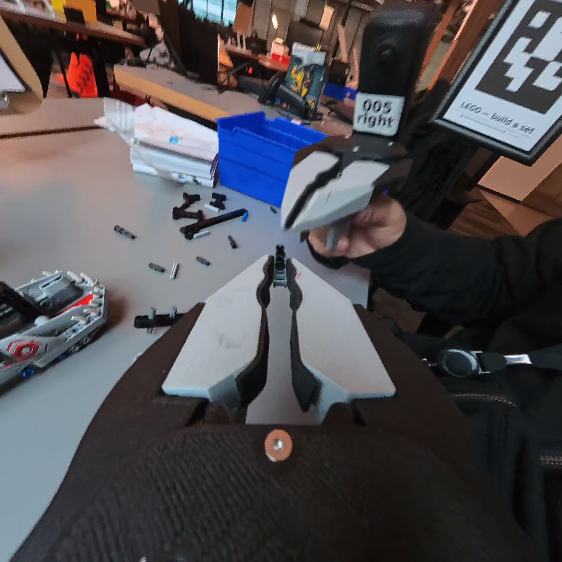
**Which of the surface at (256, 445) and the surface at (274, 279) is the camera farther from?
Options: the surface at (256, 445) | the surface at (274, 279)**
the surface at (274, 279)

**Tell me how far into the scene the blue bin at (258, 158) sits, measured from the camera.
Options: 74.8 cm | 148.2 cm | 37.7 cm**
37.7 cm

**Tell me whether the small grey connector at (279, 273) is closer to the camera than the surface at (223, 296).
Options: No | Yes**
No

**Measure how far the small grey connector at (279, 273) and the black pin at (279, 251) are from each other. I need it in cm.**
1.6 cm

**How far does the black pin at (279, 251) lie from the point of view of this shot?
Options: 9.8 cm | 31.4 cm | 21.3 cm | 14.5 cm**
14.5 cm

**Which object lies further away from the lens, the surface at (8, 421) or the surface at (57, 266)?
Options: the surface at (57, 266) | the surface at (8, 421)**
the surface at (57, 266)

**What's the distance to the surface at (446, 264) from the camera position?
Options: 12.7 cm | 32.0 cm | 50.8 cm | 20.1 cm**
32.0 cm

**Find the distance between the surface at (507, 114) and the camera.
Options: 103.7 cm | 26.2 cm | 206.3 cm | 52.2 cm**
52.2 cm

